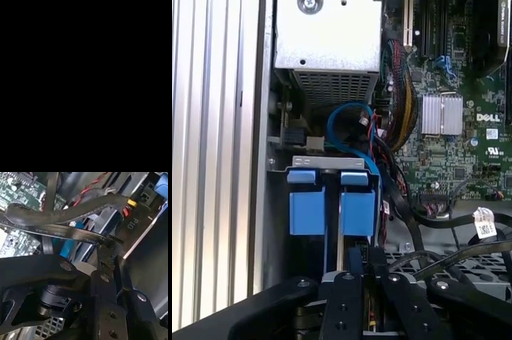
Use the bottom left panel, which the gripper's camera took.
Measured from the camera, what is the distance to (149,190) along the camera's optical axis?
5.71 inches

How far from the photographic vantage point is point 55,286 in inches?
4.01

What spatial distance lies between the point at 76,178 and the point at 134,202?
0.158 meters

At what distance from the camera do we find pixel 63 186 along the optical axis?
0.948 feet

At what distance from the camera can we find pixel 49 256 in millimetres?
111

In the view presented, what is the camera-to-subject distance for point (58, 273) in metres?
0.103

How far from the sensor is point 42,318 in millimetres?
107

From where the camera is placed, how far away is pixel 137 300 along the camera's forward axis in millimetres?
114

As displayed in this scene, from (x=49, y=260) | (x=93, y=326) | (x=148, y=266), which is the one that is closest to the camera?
(x=93, y=326)

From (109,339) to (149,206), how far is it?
9.3 centimetres

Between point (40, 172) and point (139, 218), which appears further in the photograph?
point (40, 172)

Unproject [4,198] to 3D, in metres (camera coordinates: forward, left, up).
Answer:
(0.291, 0.086, 0.061)

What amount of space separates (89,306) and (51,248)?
0.337 ft

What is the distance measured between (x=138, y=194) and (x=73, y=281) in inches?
2.66

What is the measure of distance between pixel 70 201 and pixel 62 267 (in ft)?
0.646

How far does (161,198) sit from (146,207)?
0.63 inches

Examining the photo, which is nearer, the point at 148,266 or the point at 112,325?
the point at 112,325

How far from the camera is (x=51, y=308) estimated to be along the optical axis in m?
0.107

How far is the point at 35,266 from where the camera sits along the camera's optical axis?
10.0 centimetres

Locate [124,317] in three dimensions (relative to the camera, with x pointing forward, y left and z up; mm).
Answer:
(93, -15, -22)

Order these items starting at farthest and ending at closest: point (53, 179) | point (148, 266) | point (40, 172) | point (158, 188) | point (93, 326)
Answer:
point (40, 172) → point (148, 266) → point (53, 179) → point (158, 188) → point (93, 326)

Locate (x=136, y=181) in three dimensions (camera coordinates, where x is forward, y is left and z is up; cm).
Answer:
(14.7, -2.9, 4.2)
